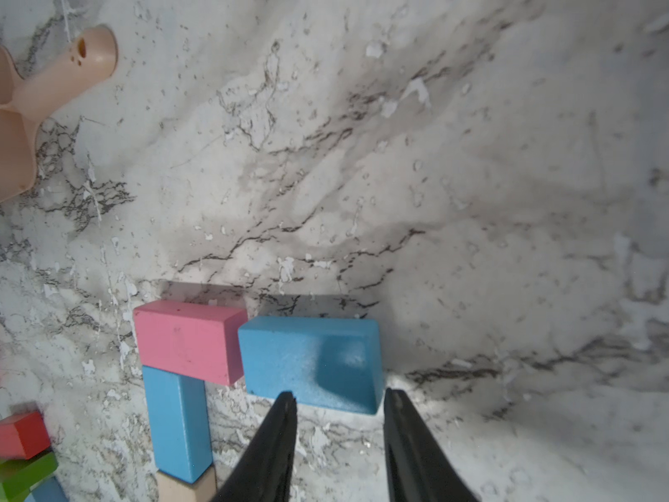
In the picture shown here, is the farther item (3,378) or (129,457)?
(3,378)

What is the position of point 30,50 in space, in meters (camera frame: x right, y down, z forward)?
(-0.183, -0.112, 0.167)

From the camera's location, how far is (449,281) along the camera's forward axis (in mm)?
97

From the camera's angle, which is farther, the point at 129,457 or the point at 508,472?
the point at 129,457

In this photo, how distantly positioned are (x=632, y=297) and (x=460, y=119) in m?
0.07

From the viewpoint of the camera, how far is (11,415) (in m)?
0.26

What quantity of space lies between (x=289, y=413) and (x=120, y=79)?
17.0 centimetres

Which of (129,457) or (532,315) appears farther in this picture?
(129,457)

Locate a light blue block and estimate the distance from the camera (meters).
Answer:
(308, 361), 0.104 meters

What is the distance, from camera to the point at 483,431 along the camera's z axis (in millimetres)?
100

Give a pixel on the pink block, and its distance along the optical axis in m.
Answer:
(189, 341), 0.129 m

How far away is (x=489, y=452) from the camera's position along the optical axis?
10.0 cm

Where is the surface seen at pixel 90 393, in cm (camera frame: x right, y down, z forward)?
(-17.4, 9.4, 20.0)

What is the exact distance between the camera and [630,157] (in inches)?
2.95

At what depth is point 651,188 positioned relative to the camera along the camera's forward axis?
74 millimetres

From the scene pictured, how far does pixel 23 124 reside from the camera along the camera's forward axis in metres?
0.17

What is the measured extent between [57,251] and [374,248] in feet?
0.72

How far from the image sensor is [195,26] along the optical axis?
0.397 ft

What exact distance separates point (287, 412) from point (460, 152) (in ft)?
0.30
